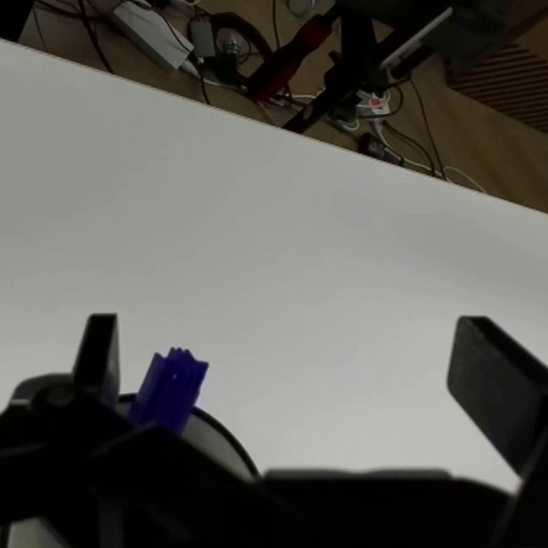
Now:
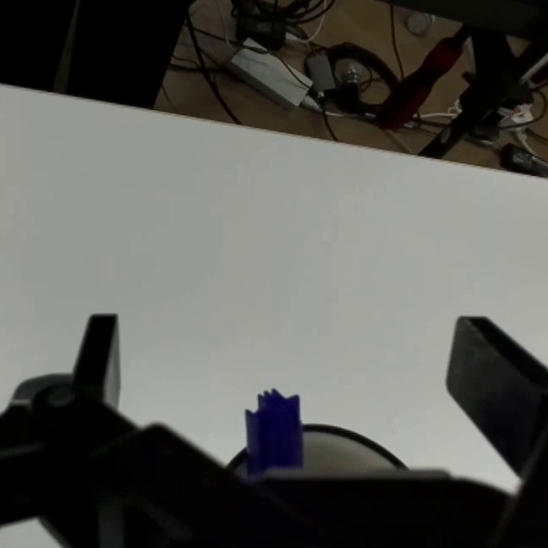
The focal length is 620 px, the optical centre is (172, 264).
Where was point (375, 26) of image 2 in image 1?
[259, 0]
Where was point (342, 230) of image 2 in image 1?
[198, 194]
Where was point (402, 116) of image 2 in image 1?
[271, 88]
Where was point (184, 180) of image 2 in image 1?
[35, 122]
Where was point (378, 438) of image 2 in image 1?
[212, 405]
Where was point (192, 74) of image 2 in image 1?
[72, 20]
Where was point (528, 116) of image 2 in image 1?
[385, 108]
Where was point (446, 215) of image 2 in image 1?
[299, 189]
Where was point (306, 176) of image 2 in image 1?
[167, 134]
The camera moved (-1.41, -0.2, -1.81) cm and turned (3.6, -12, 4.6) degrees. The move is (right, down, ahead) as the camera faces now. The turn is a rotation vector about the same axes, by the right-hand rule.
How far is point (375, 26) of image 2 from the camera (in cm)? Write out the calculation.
Same point in image 1: (259, 0)
Lens distortion: small
Corrected for the turn = (259, 0) rotated by (-3.6, 12, -4.6) degrees = (372, 22)
Parallax in y = 22 - 26 = -4 px, too small to triangulate
Estimated depth ≈ 165.6 cm
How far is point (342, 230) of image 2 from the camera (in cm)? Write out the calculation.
Same point in image 1: (198, 194)
Lens distortion: small
Corrected for the turn = (198, 194) rotated by (-3.6, 12, -4.6) degrees = (326, 225)
Parallax in x = 326 - 342 = -16 px
Pixels from centre = 326 - 172 = 154 px
Depth = (focal length · move right - pixels from centre · move ahead) / parallax = (620 · (-1.41) - 154 · (-1.81)) / (-16) = (-874.2 - (-278.74)) / (-16) = -595.46 / (-16) = 37.2 cm
